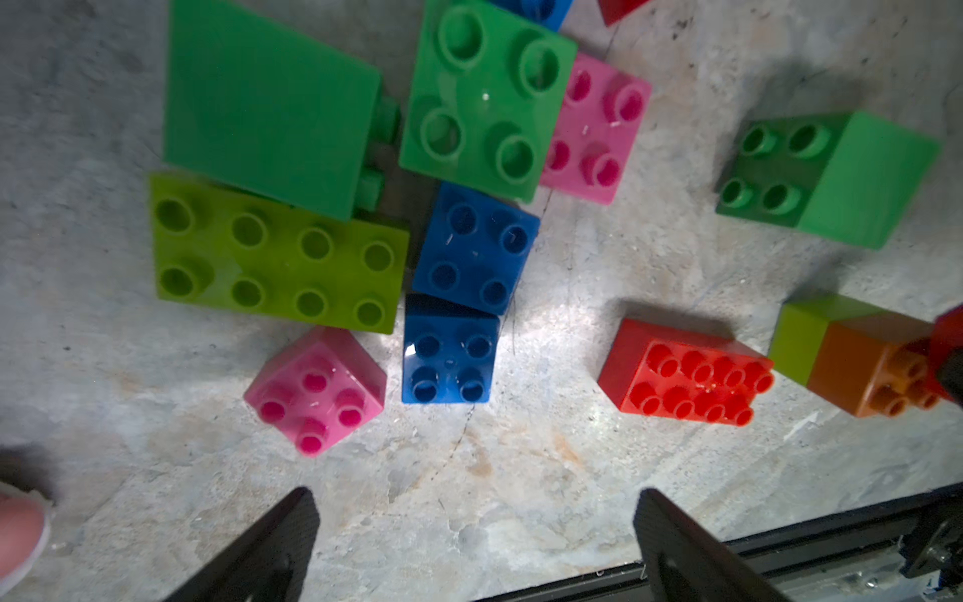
remaining TCP advance to the pink toy at pixel column 607, row 99	4.5 centimeters
the pink toy at pixel column 607, row 99 lateral offset from jaws	3.6 centimeters right
the lime oblong brick at pixel column 249, row 254 lateral offset from the gripper axis	6.0 centimeters left
fingertip approach offset of the lime oblong brick at pixel column 249, row 254	2.4 centimeters
gripper-frame vertical shift to the pink toy at pixel column 607, row 99	9.4 centimeters up
Cam-frame TCP up/down to face the lime oblong brick at pixel column 249, row 254	up
